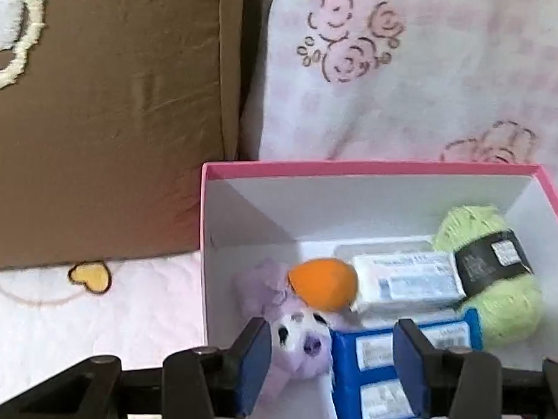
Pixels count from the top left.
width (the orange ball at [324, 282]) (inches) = 1.9
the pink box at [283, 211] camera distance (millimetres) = 365
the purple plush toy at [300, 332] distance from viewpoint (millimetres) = 322
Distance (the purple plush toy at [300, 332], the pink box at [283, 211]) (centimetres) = 9.8
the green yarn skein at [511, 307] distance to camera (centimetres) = 33.2
